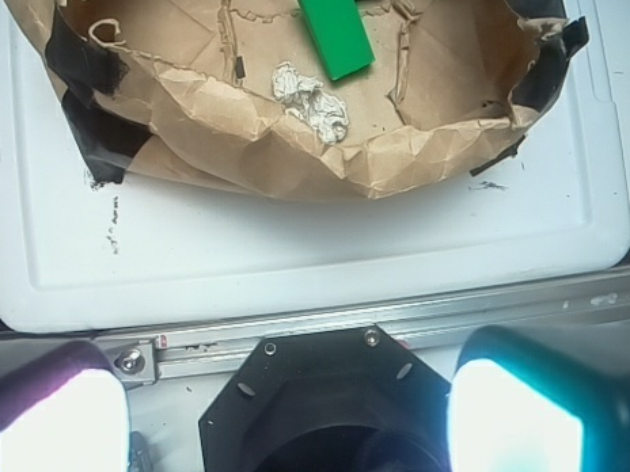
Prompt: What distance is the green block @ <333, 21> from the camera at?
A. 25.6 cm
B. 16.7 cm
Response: A

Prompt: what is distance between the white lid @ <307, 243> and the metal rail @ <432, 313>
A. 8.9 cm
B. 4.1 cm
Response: A

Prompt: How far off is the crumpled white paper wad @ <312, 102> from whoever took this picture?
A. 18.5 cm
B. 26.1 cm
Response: B

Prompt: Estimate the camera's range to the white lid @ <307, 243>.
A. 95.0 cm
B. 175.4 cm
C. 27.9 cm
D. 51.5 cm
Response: C

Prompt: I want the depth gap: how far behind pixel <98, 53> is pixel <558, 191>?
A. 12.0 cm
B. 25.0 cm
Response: A

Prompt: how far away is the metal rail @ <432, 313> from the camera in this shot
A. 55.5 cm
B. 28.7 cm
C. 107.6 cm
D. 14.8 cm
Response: B

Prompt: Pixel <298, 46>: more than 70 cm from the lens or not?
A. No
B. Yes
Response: A

